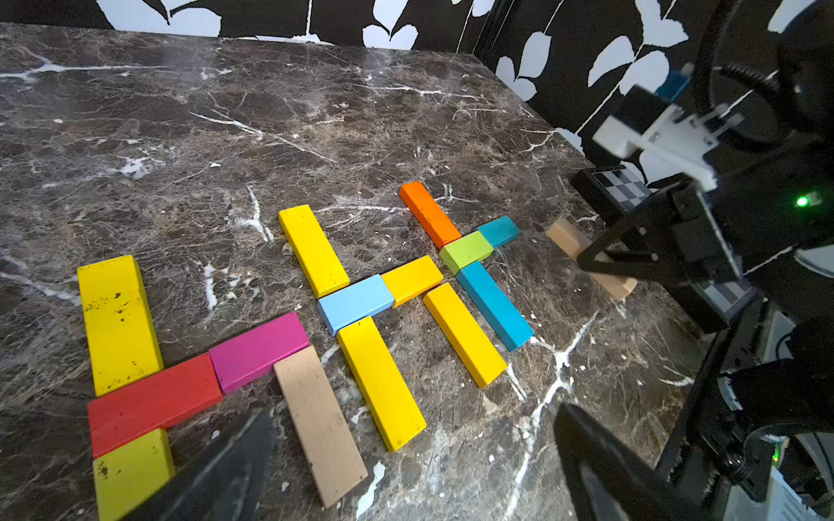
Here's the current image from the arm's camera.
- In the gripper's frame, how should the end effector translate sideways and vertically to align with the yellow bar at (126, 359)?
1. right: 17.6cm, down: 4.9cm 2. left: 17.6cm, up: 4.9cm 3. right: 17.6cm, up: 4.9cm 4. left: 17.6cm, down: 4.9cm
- 4.
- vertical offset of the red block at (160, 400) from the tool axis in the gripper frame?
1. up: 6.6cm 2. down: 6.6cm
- 2.
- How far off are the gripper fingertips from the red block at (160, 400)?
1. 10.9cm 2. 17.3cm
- 2.
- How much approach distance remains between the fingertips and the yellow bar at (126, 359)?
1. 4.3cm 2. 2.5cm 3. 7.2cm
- 3.
